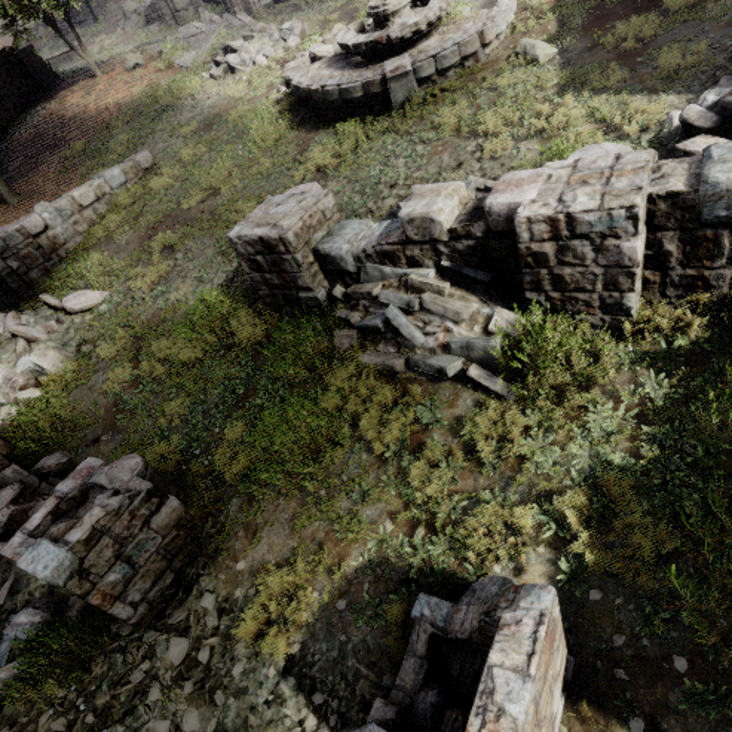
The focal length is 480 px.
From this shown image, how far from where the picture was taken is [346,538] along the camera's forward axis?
5.26 m

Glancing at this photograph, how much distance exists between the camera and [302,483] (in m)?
5.65

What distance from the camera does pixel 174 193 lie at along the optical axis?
14359 mm

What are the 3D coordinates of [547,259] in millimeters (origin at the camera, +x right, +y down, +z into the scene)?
(2109, -1220, 5416)

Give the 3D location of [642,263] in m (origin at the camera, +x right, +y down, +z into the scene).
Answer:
(3.14, -1.15, 5.21)

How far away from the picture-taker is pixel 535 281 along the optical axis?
569cm

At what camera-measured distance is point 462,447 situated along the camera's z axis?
18.1ft

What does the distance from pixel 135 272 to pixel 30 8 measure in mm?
20156

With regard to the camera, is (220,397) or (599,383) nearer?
(599,383)

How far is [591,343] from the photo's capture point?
219 inches

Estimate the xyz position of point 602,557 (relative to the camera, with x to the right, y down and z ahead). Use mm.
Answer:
(2227, 1804, 4159)

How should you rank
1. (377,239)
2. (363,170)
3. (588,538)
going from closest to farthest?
(588,538)
(377,239)
(363,170)

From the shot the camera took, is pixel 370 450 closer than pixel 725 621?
No

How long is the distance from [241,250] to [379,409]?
3.58 m

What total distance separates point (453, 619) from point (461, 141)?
898 centimetres

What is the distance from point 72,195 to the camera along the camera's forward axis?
579 inches

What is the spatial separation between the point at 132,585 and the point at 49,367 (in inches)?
266

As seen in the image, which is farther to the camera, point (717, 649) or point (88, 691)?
point (88, 691)

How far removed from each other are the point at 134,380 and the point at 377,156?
6742 mm

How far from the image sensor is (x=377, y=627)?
4636 millimetres

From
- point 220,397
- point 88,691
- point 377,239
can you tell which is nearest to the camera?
point 88,691

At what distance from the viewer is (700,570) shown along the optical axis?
3.66 meters

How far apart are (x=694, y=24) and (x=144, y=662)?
13399 millimetres
